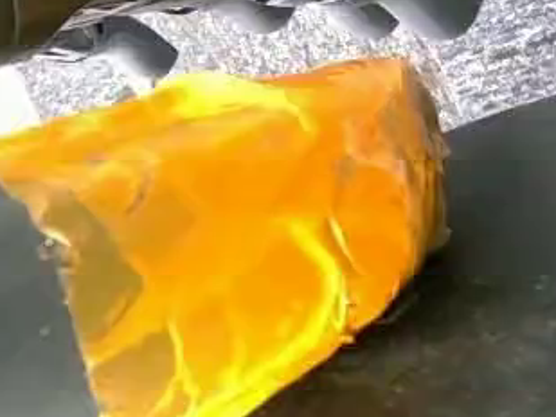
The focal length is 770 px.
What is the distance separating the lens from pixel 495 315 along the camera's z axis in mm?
69

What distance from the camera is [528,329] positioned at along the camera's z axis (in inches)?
2.52

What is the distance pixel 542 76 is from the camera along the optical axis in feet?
3.69

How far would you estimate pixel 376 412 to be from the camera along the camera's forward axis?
0.06 m

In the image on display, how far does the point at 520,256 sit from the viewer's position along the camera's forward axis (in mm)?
77

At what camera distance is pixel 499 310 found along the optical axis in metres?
0.07
